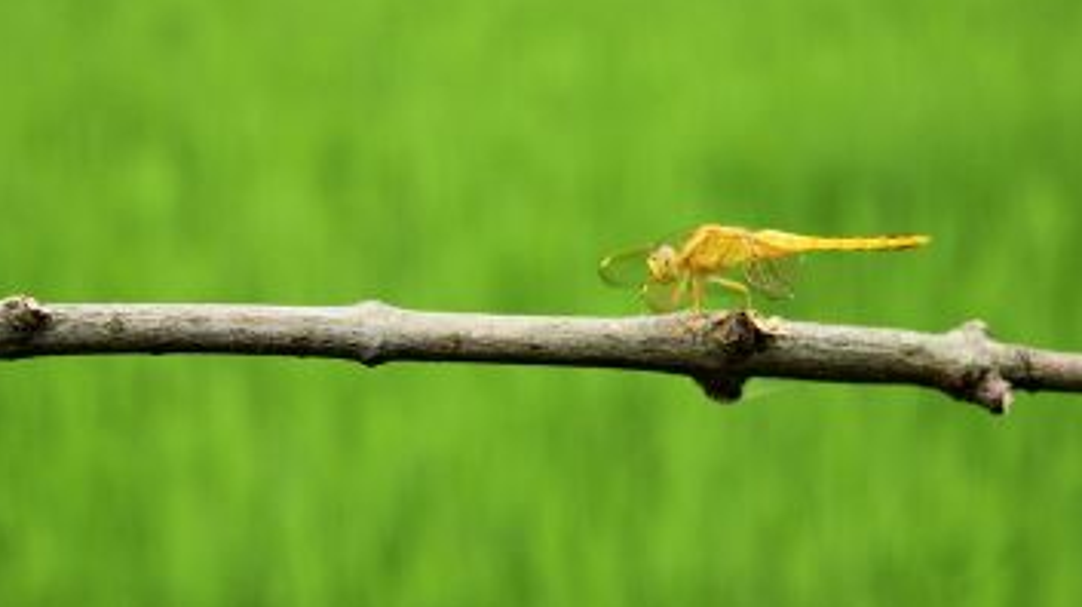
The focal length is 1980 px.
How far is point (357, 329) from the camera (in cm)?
23.7
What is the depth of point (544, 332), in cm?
23.7
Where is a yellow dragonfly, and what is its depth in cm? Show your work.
Location: (727, 262)
Endpoints: (602, 277), (930, 240)
Span in the image = √((930 - 602)² + (277 - 240)²) = 330 px
Physical span ≈ 4.6 cm
Depth = focal length × physical span / span in the image = 1980 × 4.6 / 330 = 27.6 cm
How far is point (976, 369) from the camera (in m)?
0.26
